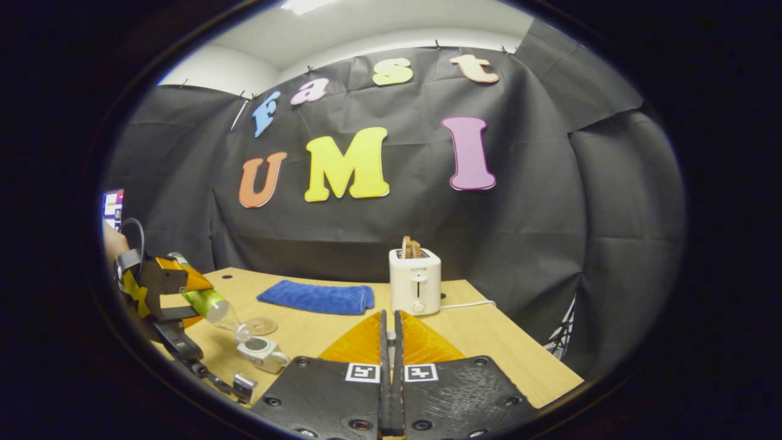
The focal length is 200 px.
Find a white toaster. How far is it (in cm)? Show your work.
Position in the image: (413, 271)
Opposite edges: (390, 282), (440, 282)
Size in pixels = 440 - 390 = 50 px
Real size: about 11.2 cm
Depth = focal length * real size / size in pixels = 200 * 11.2 / 50 = 44.8 cm
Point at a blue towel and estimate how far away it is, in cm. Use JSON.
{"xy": [332, 300], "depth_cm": 49.1}
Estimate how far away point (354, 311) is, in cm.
44.3
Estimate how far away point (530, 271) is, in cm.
49.7
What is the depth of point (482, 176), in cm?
54.4
